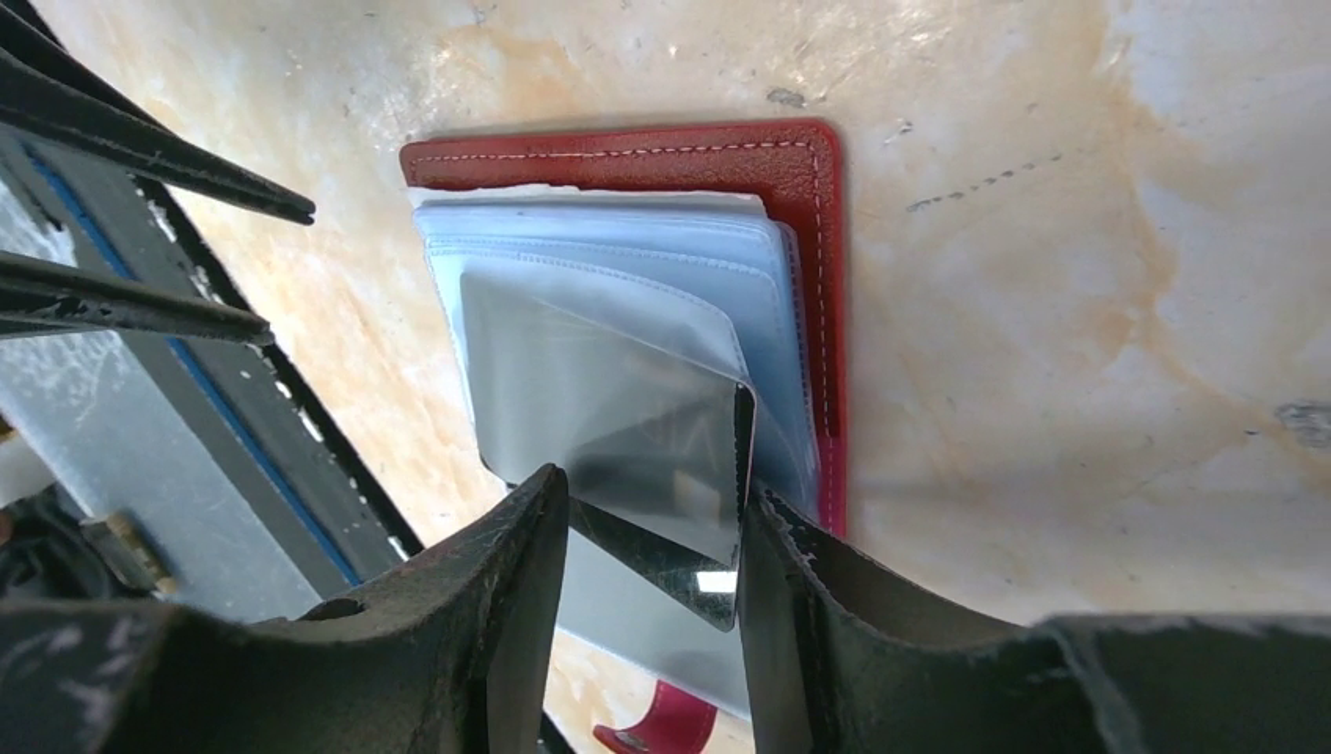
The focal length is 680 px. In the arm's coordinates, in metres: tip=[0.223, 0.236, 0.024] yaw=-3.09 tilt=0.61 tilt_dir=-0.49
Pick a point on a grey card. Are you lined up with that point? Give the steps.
Grey card: pixel (612, 409)
Where the gripper would land if lowered straight down: (648, 475)
Error right in the picture ≈ -0.006 m
Error up in the picture ≈ 0.018 m
Picture right, in the arm's axes = (cos(yaw), sin(yaw)) = (cos(-3.09), sin(-3.09)) = (-0.999, -0.052)
Picture up, in the arm's axes = (-sin(yaw), cos(yaw)) = (0.052, -0.999)
Move = error right · picture right + error up · picture up = -0.006 · (-0.999, -0.052) + 0.018 · (0.052, -0.999) = (0.007, -0.018) m
Target = tip + move = (0.223, 0.236) + (0.007, -0.018) = (0.230, 0.218) m
Distance to move = √(0.007² + (-0.018)²) = 0.019 m
Lined up (within 0.02 m)? 0.019 < 0.02, so yes
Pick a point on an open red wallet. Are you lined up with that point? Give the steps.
Open red wallet: pixel (816, 236)
Where the gripper would land if lowered straight down: (648, 475)
Error right in the picture ≈ 0.028 m
Error up in the picture ≈ 0.058 m
Picture right, in the arm's axes = (cos(yaw), sin(yaw)) = (cos(-3.09), sin(-3.09)) = (-0.999, -0.052)
Picture up, in the arm's axes = (-sin(yaw), cos(yaw)) = (0.052, -0.999)
Move = error right · picture right + error up · picture up = 0.028 · (-0.999, -0.052) + 0.058 · (0.052, -0.999) = (-0.025, -0.059) m
Target = tip + move = (0.223, 0.236) + (-0.025, -0.059) = (0.198, 0.177) m
Distance to move = √((-0.025)² + (-0.059)²) = 0.064 m
Lined up (within 0.02 m)? 0.064 ≥ 0.02, so no
